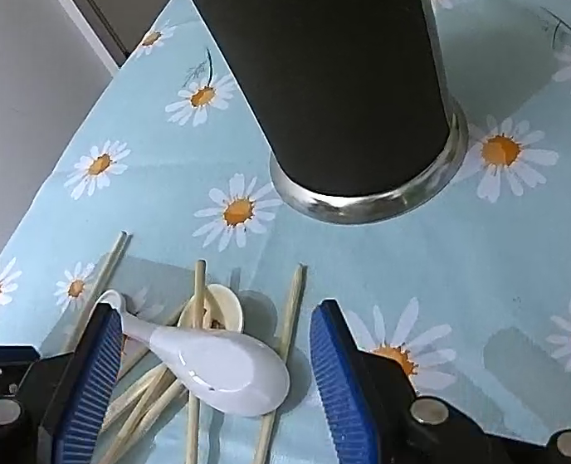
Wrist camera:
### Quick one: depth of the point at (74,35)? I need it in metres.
Approx. 1.632 metres.

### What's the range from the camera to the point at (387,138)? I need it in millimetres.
Approx. 234 millimetres.

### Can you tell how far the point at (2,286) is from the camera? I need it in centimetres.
Approx. 33.6 centimetres.

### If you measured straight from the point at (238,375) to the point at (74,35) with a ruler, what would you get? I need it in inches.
Approx. 70.0 inches.

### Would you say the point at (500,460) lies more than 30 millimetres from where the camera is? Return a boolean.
True

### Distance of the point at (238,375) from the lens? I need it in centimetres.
Approx. 20.9 centimetres.

